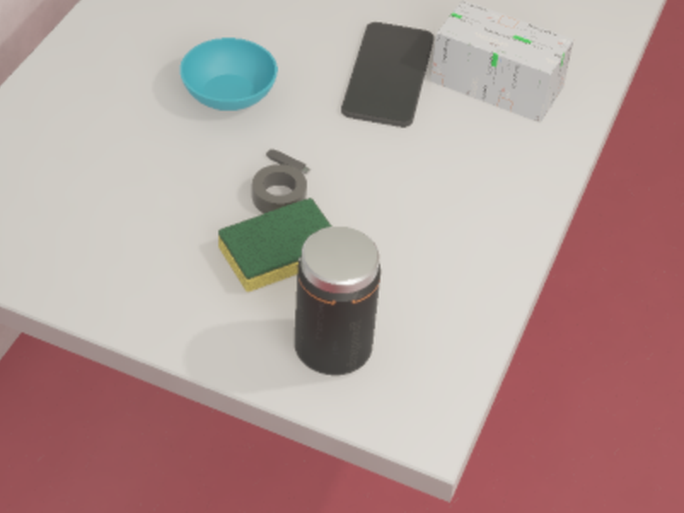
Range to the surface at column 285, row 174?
1.36 m
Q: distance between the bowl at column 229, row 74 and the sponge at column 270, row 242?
0.26 m
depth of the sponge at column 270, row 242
1.29 m
